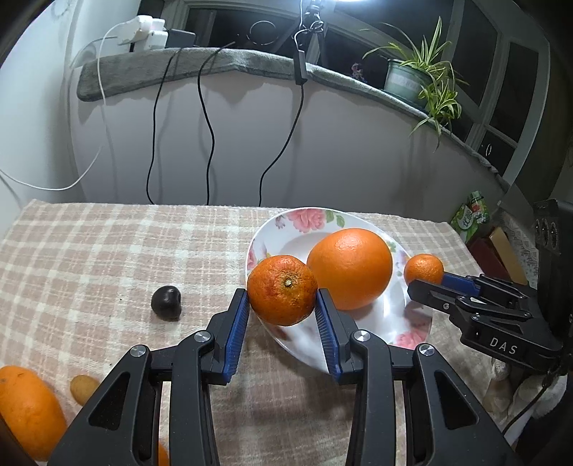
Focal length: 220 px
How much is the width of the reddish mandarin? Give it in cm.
3.6
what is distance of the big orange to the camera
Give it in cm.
14.5
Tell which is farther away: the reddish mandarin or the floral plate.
floral plate
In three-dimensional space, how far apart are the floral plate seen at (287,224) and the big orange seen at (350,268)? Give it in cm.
8.6
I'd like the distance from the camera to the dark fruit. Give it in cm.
13.6
